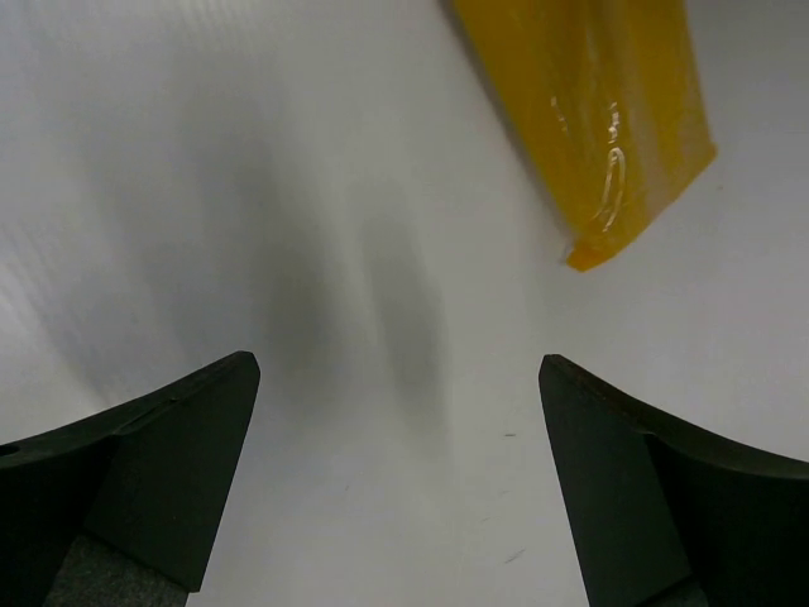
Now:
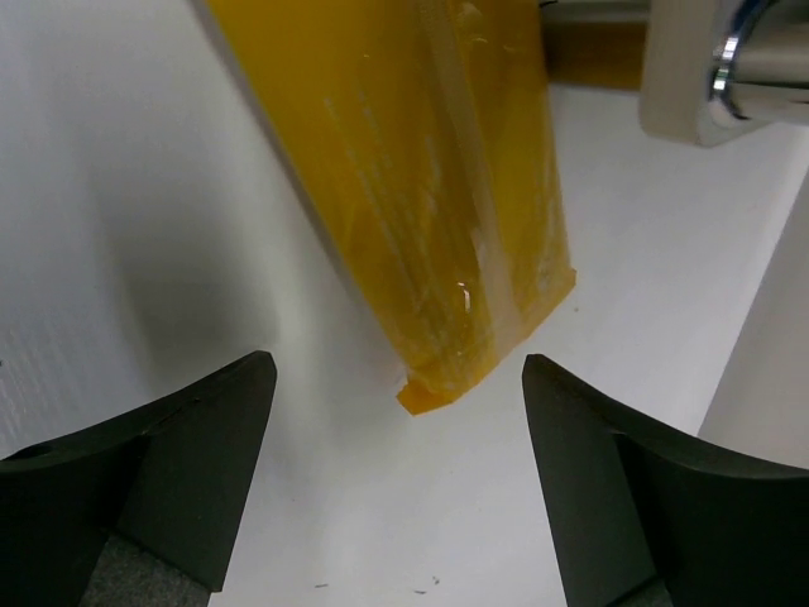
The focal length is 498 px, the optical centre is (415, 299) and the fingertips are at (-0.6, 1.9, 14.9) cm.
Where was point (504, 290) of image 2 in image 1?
[653, 153]
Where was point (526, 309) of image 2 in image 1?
[672, 172]
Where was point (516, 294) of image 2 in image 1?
[663, 157]
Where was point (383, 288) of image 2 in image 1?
[557, 159]
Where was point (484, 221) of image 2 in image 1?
[631, 88]
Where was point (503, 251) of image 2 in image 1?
[649, 116]
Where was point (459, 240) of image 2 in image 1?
[612, 106]
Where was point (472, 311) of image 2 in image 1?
[626, 171]
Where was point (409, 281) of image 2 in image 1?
[575, 147]
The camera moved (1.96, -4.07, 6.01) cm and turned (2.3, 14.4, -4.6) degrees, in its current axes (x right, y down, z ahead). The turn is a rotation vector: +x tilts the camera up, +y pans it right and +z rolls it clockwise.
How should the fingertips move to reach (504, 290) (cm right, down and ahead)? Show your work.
Same point in image 1: (653, 153)
Lens distortion: small
Without the rotation = (653, 153) rotated by (-2.3, -14.4, 4.6) degrees = (521, 199)
Disparity in y = 199 - 290 = -91 px
Pixels from centre = 199 - 299 = -100 px
Depth = (focal length * move down - pixels from centre * move ahead) / disparity = (498 * (-4.07) - (-100) * 6.01) / (-91) = (-2026.86 - (-601)) / (-91) = -1425.86 / (-91) = 15.7 cm
Right of the camera = (x - centre x) * depth / focal length = (504 - 415) * 15.7 / 498 = 2.8 cm
Down from the camera = (y - centre y) * depth / focal length = (290 - 299) * 15.7 / 498 = -0.3 cm
From the fingertips = (right, down, depth) - fingertips = (2.8, -0.3, 15.7) - (-0.6, 1.9, 14.9) = (3.4, -2.2, 0.8) cm
Would the fingertips close on that exact spot? no
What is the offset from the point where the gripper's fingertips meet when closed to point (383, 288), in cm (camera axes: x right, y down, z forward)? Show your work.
Same point in image 1: (557, 159)
Lens distortion: small
Without the rotation = (557, 159) rotated by (-2.3, -14.4, 4.6) degrees = (437, 192)
Disparity in y = 192 - 288 = -96 px
Pixels from centre = 192 - 299 = -107 px
Depth = (focal length * move down - pixels from centre * move ahead) / disparity = (498 * (-4.07) - (-107) * 6.01) / (-96) = (-2026.86 - (-643.07)) / (-96) = -1383.79 / (-96) = 14.4 cm
Right of the camera = (x - centre x) * depth / focal length = (383 - 415) * 14.4 / 498 = -0.9 cm
Down from the camera = (y - centre y) * depth / focal length = (288 - 299) * 14.4 / 498 = -0.3 cm
From the fingertips = (right, down, depth) - fingertips = (-0.9, -0.3, 14.4) - (-0.6, 1.9, 14.9) = (-0.3, -2.2, -0.5) cm
Would the fingertips close on that exact spot? maybe
